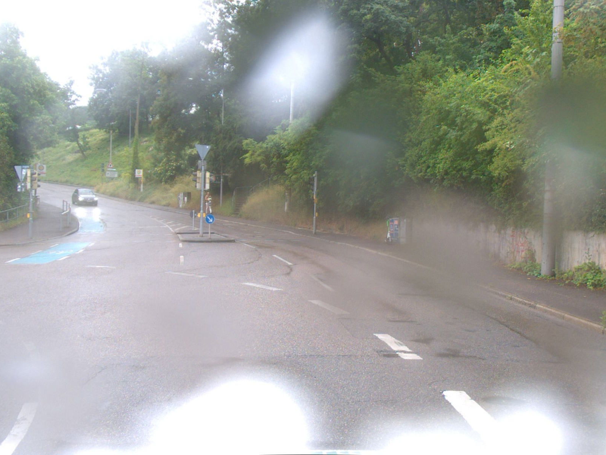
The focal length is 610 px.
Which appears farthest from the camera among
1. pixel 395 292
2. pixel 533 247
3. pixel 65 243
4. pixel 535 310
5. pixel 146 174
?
pixel 146 174

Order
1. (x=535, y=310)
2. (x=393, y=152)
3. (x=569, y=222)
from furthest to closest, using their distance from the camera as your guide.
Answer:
(x=393, y=152) → (x=569, y=222) → (x=535, y=310)

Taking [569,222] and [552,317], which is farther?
[569,222]

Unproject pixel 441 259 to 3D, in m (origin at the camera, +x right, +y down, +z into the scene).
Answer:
(4.43, 0.99, 19.61)

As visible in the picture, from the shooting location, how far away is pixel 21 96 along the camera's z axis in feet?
118

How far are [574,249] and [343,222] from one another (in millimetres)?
20824

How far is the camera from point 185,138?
5470 cm

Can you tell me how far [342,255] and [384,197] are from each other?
9490 mm

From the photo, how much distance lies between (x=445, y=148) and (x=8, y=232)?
23297 mm

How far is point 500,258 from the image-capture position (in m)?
18.8

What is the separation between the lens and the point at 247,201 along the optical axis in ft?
166

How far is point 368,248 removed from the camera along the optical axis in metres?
24.7

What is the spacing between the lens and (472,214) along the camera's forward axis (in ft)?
69.2

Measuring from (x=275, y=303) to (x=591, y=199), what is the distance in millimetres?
7826

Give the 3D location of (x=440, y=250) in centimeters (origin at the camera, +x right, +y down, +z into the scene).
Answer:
(528, 84, 2347)

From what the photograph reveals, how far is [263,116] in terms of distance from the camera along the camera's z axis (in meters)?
52.8

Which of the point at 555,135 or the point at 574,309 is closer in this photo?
the point at 574,309

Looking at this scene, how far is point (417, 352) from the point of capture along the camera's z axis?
24.0 feet

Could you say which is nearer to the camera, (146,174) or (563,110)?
(563,110)

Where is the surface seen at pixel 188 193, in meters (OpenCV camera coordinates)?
(-10.89, -3.05, 58.14)

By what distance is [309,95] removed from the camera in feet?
111

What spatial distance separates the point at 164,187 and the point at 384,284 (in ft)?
183

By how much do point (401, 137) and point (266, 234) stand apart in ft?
42.9
